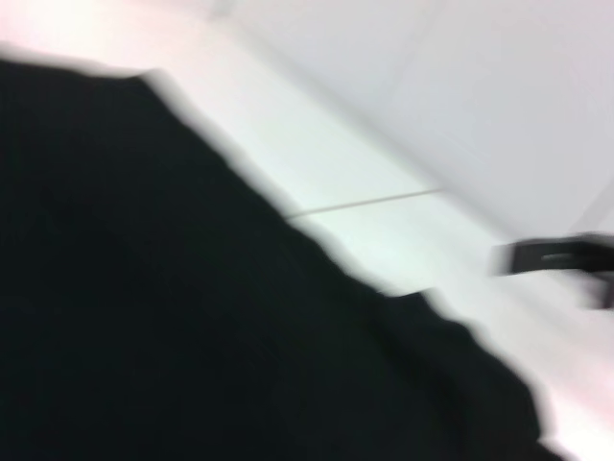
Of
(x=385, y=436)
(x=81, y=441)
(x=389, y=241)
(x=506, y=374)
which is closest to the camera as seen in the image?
(x=81, y=441)

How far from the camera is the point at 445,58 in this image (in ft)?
2.947

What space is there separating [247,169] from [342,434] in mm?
407

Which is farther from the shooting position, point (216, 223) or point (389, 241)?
point (389, 241)

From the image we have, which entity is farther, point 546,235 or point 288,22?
point 288,22

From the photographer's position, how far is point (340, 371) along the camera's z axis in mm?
454

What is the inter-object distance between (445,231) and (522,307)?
0.169 m

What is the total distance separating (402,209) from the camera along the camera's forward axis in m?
0.871

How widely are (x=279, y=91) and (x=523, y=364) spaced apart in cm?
66.0

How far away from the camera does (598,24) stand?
78.1 centimetres

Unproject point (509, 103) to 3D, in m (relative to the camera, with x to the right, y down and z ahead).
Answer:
(0.304, -0.191, 0.856)

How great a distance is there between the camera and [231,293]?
1.571 ft

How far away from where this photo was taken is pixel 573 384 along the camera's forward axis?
0.624 meters

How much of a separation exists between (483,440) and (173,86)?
0.639 m

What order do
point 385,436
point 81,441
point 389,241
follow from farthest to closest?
point 389,241, point 385,436, point 81,441

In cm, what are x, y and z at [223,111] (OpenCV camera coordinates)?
(-11.5, -18.2, 86.9)

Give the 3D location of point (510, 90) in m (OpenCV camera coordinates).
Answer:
(0.304, -0.208, 0.853)

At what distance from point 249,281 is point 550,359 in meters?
0.365

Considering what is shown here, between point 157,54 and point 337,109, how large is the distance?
1.016 ft

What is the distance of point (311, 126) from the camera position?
102.0cm

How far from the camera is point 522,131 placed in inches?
33.56

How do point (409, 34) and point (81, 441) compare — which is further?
point (409, 34)

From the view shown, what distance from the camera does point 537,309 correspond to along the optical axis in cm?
76.4
